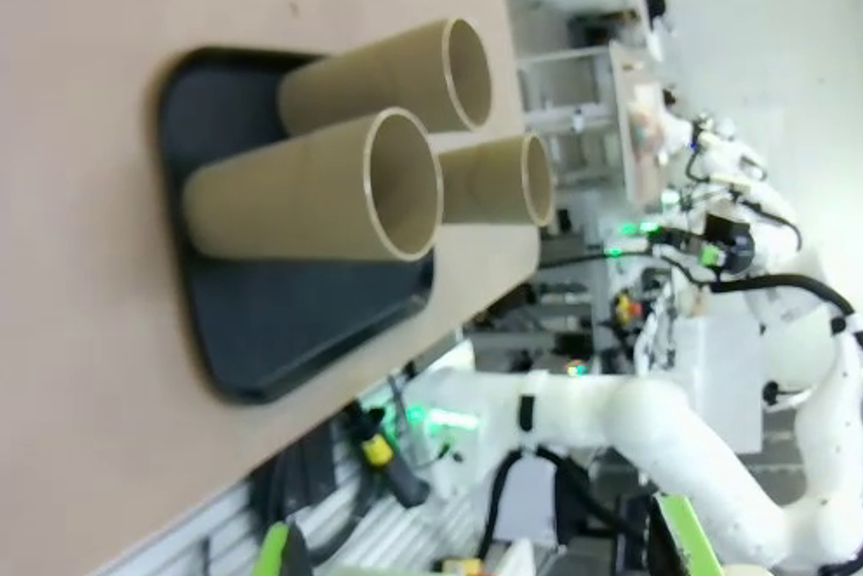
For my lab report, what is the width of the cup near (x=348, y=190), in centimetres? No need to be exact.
7 centimetres

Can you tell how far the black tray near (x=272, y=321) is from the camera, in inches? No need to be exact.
19 inches

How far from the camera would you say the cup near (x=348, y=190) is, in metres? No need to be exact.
0.32 metres

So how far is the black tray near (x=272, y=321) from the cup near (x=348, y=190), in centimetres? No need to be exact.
20 centimetres

